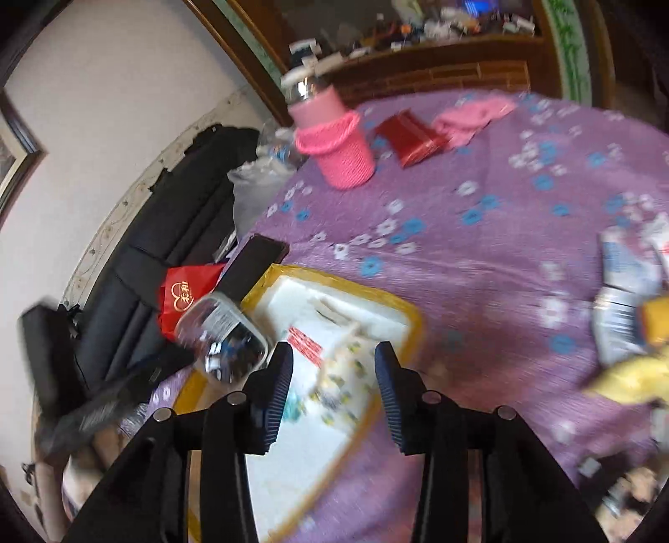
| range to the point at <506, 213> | 21 centimeters |
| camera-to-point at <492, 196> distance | 23 centimeters |
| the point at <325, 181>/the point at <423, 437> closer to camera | the point at <423, 437> |
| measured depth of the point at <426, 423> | 7 centimeters |
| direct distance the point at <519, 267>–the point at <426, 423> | 18 centimeters |
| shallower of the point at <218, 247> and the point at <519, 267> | the point at <519, 267> |
